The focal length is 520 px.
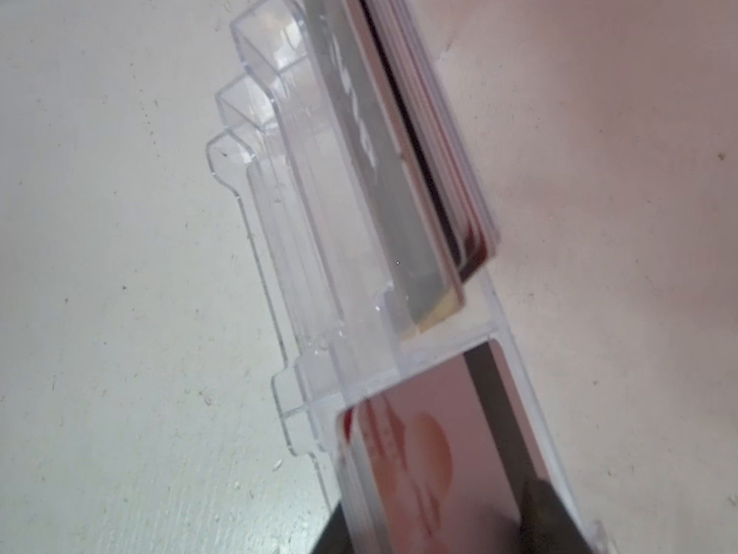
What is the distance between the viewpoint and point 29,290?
0.290 meters

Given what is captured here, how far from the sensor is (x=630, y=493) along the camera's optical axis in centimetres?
17.0

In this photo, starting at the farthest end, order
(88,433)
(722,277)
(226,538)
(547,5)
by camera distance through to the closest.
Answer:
(88,433)
(226,538)
(547,5)
(722,277)

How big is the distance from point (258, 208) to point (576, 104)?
13.6cm

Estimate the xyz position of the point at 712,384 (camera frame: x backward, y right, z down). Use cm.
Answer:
(-15.9, 11.1, 3.3)

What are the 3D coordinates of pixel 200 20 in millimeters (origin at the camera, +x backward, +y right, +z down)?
(-249, -78, -115)

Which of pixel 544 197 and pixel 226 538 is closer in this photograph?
pixel 544 197

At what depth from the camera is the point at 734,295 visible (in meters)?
0.156

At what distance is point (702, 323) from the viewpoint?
0.160 metres

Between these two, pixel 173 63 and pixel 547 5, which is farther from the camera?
pixel 173 63

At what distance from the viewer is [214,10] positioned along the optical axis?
247 millimetres

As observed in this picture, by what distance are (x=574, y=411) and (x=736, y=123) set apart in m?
0.106

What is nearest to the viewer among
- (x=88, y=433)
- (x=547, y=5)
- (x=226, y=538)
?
(x=547, y=5)

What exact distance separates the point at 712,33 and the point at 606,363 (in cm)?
11.3

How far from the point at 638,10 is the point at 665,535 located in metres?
0.167

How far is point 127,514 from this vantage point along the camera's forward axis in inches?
10.21

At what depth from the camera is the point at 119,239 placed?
266 millimetres

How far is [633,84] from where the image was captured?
0.551 ft

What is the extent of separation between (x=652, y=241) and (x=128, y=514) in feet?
0.803

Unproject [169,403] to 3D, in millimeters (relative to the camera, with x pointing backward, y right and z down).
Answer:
(-251, -85, 50)

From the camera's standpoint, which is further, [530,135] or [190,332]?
[190,332]

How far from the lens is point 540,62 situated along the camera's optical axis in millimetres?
182

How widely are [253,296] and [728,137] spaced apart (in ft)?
0.627
